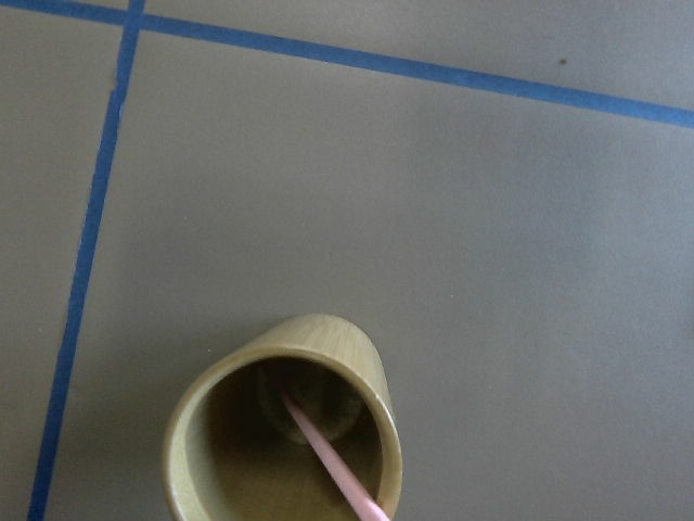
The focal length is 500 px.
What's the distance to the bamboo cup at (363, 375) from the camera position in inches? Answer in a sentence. Measured from the camera, the bamboo cup at (363, 375) is 6.9 in away.
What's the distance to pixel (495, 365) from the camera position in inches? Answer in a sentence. Measured from the camera, pixel (495, 365) is 11.8 in away.
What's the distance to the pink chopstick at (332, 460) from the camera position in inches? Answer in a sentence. Measured from the camera, the pink chopstick at (332, 460) is 7.7 in away.
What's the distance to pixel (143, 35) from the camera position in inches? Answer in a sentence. Measured from the camera, pixel (143, 35) is 12.0 in away.
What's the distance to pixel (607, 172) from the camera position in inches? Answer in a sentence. Measured from the camera, pixel (607, 172) is 11.8 in away.
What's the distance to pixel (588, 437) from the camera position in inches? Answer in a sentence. Measured from the camera, pixel (588, 437) is 11.7 in away.
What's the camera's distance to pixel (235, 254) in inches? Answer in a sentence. Pixel (235, 254) appears at a camera distance of 11.9 in.
